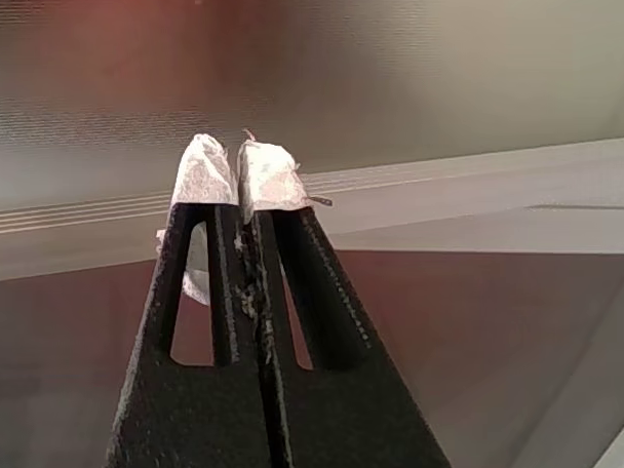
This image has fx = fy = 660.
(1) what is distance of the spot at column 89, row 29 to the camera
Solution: ~290mm
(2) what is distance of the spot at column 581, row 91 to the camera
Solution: ~404mm
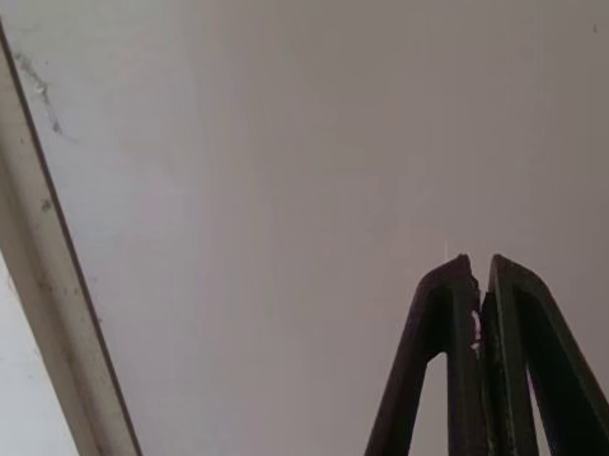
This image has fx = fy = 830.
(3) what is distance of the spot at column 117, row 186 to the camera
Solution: ~574mm
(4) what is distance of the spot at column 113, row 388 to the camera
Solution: ~659mm
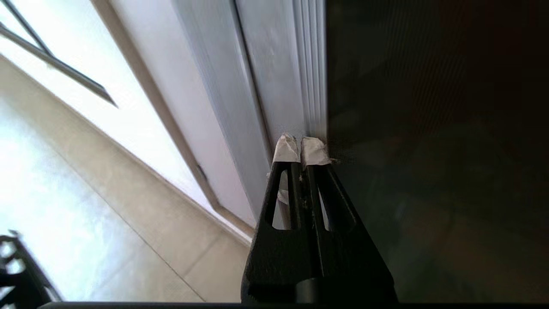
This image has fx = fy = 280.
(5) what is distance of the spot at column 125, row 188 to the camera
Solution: ~1649mm
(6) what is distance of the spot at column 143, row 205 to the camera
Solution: ~1563mm
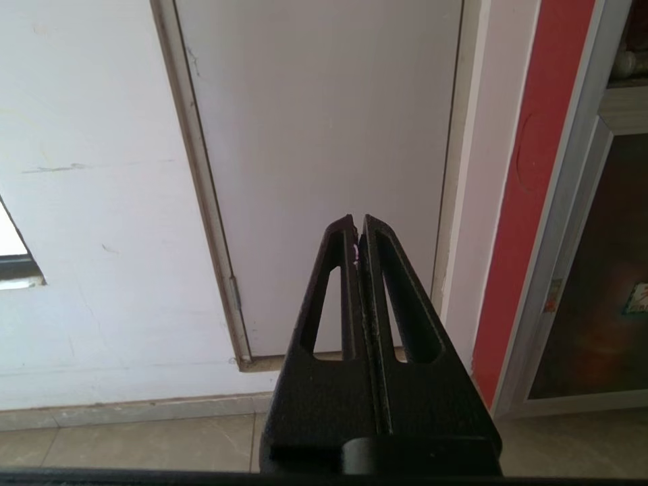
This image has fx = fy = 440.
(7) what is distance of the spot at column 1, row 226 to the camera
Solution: ~1032mm
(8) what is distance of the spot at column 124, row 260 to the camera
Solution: ~1034mm
